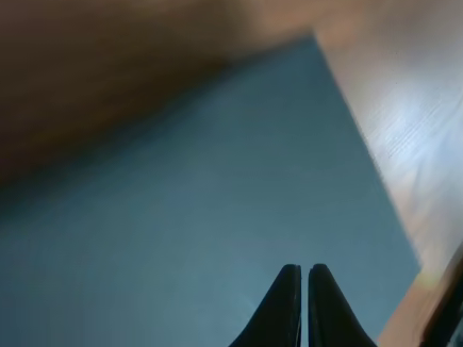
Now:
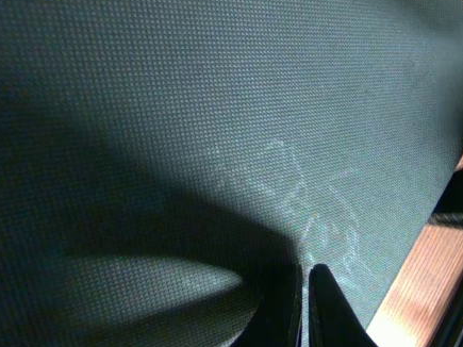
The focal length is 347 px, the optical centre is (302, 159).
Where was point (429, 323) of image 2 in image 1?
out of view
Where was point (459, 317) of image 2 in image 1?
out of view
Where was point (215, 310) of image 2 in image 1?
out of view
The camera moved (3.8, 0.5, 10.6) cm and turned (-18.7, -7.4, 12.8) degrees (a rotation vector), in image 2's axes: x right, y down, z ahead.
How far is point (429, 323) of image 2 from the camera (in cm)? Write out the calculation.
Same point in image 1: out of view, so can't triangulate
Estimated depth ≈ 31.3 cm
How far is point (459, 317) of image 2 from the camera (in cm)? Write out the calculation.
Same point in image 1: out of view, so can't triangulate
Estimated depth ≈ 32.4 cm
